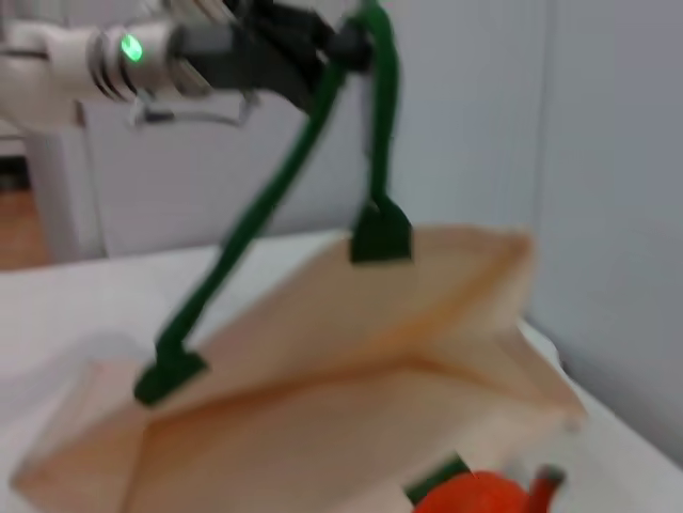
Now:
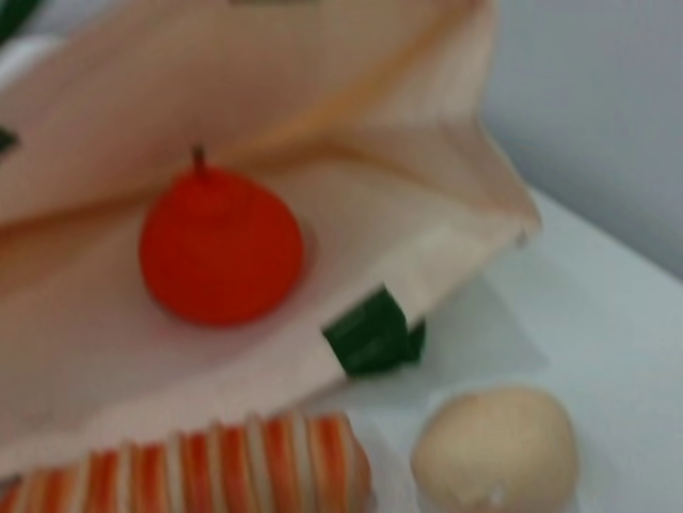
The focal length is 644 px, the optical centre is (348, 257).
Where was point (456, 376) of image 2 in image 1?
out of view
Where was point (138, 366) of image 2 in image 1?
out of view
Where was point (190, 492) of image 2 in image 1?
out of view
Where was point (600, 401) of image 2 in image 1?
out of view
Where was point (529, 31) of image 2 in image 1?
[659, 317]
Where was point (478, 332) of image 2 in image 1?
out of view
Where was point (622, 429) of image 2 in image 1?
out of view
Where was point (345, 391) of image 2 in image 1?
out of view
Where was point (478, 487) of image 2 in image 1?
out of view
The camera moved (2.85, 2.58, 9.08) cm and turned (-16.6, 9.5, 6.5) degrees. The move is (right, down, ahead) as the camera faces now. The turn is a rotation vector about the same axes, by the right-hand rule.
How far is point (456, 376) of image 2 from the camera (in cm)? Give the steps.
Match in image 1: out of view, so can't triangulate
Estimated depth: about 31.2 cm
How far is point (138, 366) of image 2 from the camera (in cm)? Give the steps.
Match in image 1: out of view, so can't triangulate
Estimated depth: about 31.8 cm
